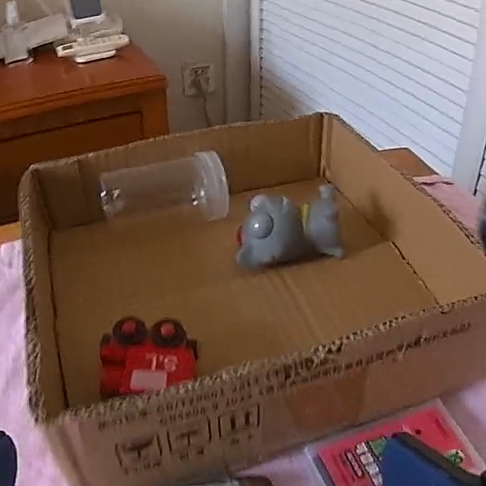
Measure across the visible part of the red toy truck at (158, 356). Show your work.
Physical span: about 5.2 cm
Opposite edges: (99, 358), (198, 356)
Span in the image = sqrt((198 - 99)^2 + (358 - 356)^2) = 99 px
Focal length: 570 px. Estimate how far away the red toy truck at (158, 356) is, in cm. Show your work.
Distance from the camera = focal length * physical span / span in the image = 570 * 5.2 / 99 = 29.9 cm
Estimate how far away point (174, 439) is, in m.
0.256
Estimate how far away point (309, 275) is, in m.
0.378
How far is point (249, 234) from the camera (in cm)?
37.8
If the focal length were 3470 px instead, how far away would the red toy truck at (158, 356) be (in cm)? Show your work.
Distance from the camera = focal length * physical span / span in the image = 3470 * 5.2 / 99 = 182.3 cm
